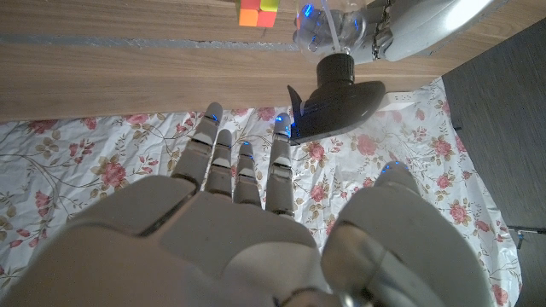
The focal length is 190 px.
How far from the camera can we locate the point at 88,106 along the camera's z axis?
1.447ft

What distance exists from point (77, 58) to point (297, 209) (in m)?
0.567

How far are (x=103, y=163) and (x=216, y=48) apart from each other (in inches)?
16.21

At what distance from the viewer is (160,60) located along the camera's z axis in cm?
35.5

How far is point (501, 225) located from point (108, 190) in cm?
131.1

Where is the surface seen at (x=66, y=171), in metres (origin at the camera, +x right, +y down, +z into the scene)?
(-0.513, 0.026, 0.467)

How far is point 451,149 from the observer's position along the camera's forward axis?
77.1 centimetres

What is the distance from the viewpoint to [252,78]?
0.469m

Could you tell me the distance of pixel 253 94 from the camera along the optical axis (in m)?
0.539

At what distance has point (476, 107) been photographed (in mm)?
1467

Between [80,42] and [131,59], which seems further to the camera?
[131,59]

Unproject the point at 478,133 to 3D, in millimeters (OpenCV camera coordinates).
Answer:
(1556, -190, 1471)

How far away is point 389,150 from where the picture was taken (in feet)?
2.392

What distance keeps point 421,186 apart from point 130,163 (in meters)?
1.013

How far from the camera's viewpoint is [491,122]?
140.5cm

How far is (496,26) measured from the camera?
1.538 feet

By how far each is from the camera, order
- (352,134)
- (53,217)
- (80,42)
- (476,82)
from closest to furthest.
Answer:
(80,42)
(53,217)
(352,134)
(476,82)

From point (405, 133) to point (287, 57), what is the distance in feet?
2.173

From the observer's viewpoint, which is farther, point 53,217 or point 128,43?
point 53,217

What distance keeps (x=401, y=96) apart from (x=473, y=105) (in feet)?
4.192

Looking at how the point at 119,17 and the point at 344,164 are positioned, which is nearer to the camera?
the point at 119,17

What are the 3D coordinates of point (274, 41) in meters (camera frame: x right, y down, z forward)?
(-0.004, -0.211, 0.366)

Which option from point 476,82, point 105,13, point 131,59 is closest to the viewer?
point 105,13
